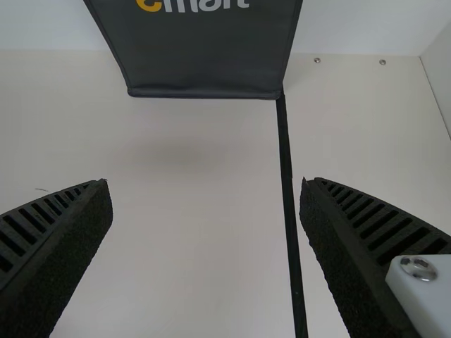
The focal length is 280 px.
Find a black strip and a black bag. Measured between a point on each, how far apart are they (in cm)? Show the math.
Black strip: at (282, 123), depth ~ 51.5 cm
Black bag: at (177, 48), depth ~ 43.3 cm
Gap in the image plane ~ 20.9 cm
Depth gap = 51.5 - 43.3 = 8.2 cm
Straight-line distance = sqrt(gap in the image plane**2 + depth gap**2) = sqrt(20.9**2 + 8.2**2) = 22.5 cm
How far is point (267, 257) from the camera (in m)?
0.414
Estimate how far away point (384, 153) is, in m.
0.491
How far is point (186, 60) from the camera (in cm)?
45.6
